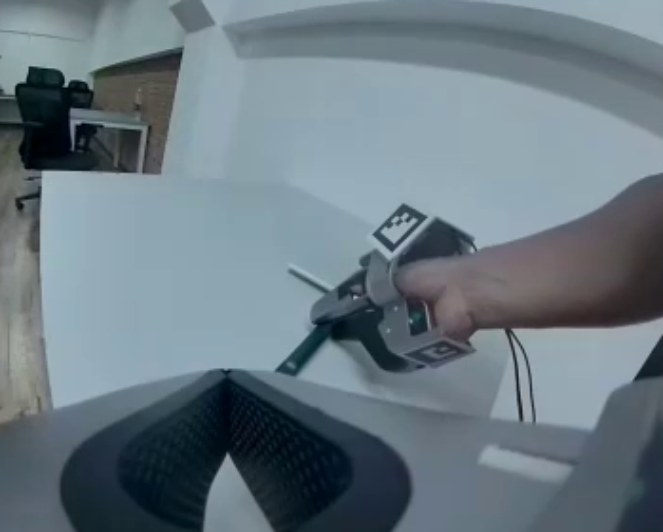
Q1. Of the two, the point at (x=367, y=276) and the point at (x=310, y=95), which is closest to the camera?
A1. Looks like the point at (x=367, y=276).

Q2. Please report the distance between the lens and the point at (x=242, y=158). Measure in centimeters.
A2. I'd estimate 146.0 cm.

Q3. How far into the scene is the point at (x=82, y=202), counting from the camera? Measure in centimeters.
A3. Looks like 43.6 cm.

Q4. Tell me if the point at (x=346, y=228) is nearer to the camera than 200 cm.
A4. Yes

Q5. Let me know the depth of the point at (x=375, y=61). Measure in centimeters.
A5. 97.4 cm, roughly.

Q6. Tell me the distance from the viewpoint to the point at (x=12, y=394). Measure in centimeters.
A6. I'd estimate 55.5 cm.

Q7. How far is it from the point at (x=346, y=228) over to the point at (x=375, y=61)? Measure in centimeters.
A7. About 66.6 cm apart.

